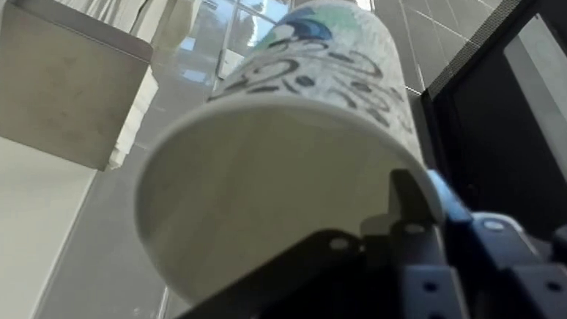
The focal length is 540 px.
less depth (point (x=44, y=11) vs point (x=20, y=221)): point (x=44, y=11)
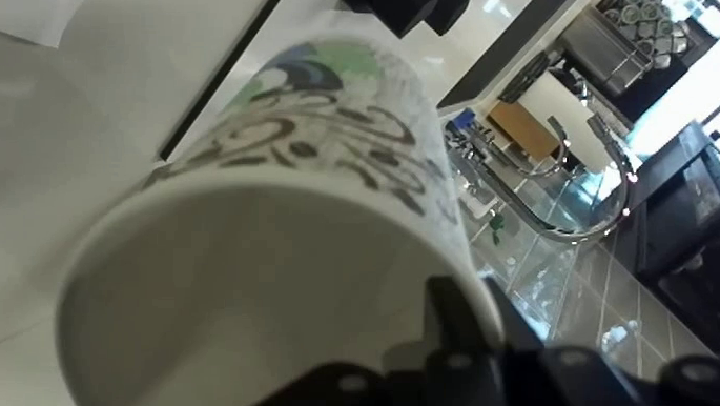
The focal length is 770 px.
less depth (point (x=132, y=22) vs point (x=49, y=306)): point (x=132, y=22)
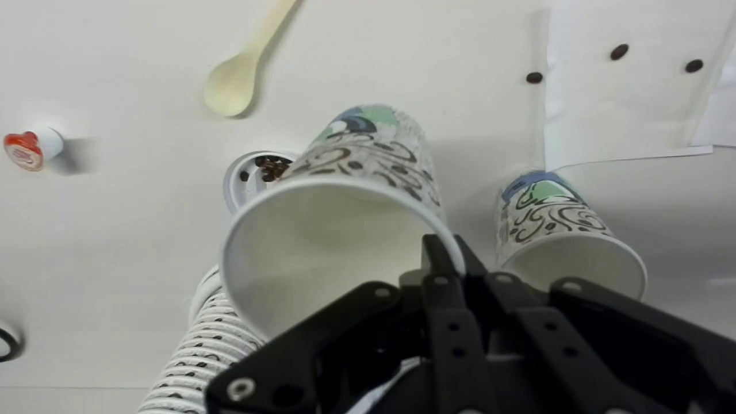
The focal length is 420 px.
less depth (point (x=77, y=318) vs point (x=440, y=388)): point (x=440, y=388)
